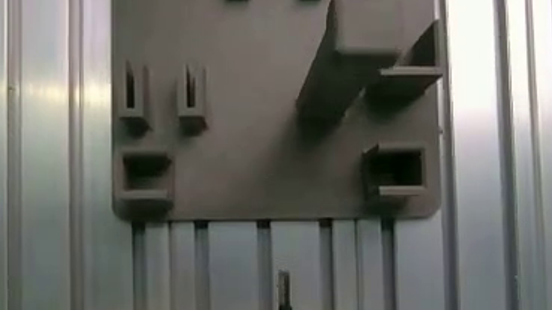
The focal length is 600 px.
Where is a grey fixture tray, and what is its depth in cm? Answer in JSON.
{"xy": [278, 39], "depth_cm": 37.4}
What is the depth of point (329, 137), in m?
0.37
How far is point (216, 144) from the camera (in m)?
0.37
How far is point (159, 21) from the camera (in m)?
0.37
